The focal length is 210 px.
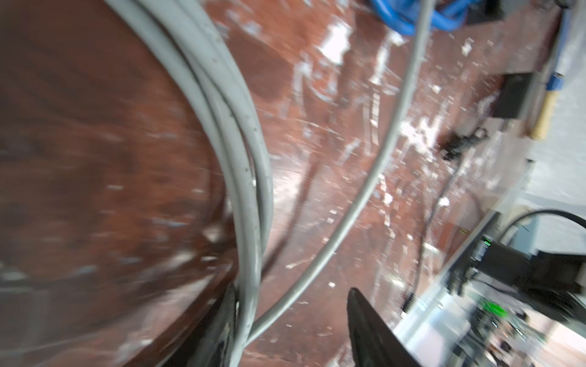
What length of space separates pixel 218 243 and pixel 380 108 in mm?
128

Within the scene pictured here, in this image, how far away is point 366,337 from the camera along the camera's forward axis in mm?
71

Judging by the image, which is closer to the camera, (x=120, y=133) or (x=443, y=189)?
(x=120, y=133)

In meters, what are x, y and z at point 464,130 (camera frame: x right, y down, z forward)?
(0.194, -0.055, 0.230)

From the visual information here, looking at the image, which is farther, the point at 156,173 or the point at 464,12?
the point at 464,12

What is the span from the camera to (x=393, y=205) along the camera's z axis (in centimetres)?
18.8

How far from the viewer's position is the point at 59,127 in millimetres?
62

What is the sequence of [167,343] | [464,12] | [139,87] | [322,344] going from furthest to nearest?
[322,344], [464,12], [167,343], [139,87]

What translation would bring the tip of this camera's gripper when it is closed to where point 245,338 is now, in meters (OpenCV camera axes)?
(-0.022, 0.020, 0.006)

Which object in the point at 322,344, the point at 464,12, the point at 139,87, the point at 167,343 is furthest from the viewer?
the point at 322,344

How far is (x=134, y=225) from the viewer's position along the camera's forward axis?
0.080 metres

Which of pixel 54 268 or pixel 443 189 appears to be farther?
pixel 443 189

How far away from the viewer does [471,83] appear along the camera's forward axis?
0.675 feet

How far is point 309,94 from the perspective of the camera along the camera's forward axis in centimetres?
10.7

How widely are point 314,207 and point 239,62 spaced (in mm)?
85

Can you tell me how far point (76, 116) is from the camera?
0.063 meters

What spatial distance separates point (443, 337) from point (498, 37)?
1.946 ft

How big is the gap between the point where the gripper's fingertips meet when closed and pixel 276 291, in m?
0.044

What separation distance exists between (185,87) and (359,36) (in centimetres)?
9.7

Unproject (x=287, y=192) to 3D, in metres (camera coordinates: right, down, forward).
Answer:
(-0.002, 0.005, 0.117)

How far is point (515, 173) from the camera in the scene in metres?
0.441

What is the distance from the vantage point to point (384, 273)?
21.9 centimetres

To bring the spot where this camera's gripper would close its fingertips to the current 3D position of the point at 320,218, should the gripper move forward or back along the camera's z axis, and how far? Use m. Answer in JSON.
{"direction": "forward", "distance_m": 0.044}

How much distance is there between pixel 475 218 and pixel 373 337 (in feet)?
1.392

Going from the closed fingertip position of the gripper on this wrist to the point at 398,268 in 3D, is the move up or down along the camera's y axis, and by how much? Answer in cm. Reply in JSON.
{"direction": "down", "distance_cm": 4.0}

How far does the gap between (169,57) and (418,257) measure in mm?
305

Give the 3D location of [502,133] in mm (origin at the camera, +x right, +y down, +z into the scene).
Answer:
(320, -70, 312)
